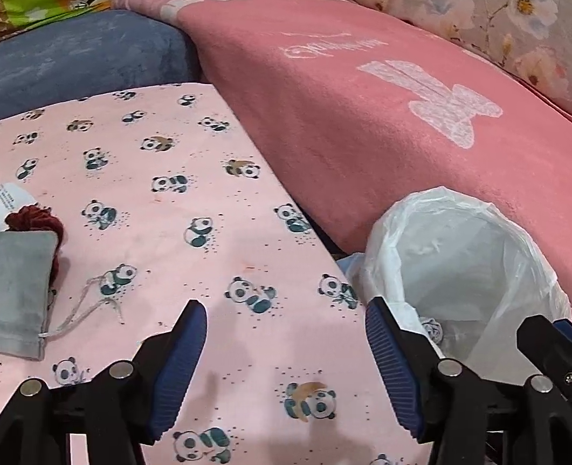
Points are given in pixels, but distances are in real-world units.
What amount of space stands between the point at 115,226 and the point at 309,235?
0.561 feet

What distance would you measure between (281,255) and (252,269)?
0.092ft

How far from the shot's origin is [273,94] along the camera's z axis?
0.504 meters

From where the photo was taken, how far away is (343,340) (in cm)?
23.3

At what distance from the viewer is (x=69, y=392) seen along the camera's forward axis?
6.9 centimetres

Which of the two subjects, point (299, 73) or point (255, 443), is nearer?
point (255, 443)

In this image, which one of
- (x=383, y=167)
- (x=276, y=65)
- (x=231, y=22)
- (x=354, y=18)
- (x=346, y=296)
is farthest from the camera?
(x=354, y=18)

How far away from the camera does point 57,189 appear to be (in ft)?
0.885

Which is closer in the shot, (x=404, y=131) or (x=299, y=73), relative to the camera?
(x=404, y=131)

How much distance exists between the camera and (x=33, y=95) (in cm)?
43.0

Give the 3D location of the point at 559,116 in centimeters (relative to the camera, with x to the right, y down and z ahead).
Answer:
(72.9, -29.6, 61.4)

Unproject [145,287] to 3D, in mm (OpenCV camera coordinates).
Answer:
(-105, 42, 231)

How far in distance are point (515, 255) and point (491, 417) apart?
1.147 feet

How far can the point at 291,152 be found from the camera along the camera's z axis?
0.534m

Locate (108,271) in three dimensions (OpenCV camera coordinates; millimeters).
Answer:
(-139, 32, 232)

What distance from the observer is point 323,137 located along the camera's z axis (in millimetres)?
474

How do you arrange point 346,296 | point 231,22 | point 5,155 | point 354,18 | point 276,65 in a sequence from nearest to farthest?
point 346,296
point 5,155
point 276,65
point 231,22
point 354,18

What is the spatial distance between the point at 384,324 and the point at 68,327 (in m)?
0.213

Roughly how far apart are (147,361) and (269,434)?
13.8cm

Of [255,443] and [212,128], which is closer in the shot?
[255,443]

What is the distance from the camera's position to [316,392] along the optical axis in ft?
0.671

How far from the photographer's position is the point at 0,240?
18.6 centimetres

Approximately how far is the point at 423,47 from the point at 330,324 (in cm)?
73.7
